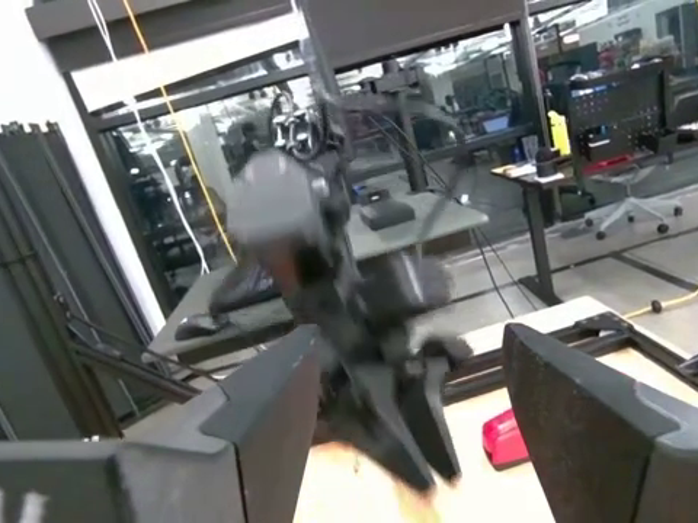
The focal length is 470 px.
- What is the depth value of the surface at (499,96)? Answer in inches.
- About 141.6 inches.
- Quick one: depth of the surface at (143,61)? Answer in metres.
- About 3.335 metres.
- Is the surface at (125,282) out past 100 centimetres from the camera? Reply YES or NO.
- YES.
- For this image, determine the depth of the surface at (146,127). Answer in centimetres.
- About 343.8 centimetres.
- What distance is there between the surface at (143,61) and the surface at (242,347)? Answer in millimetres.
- About 3073 millimetres.
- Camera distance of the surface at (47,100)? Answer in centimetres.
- About 312.3 centimetres.
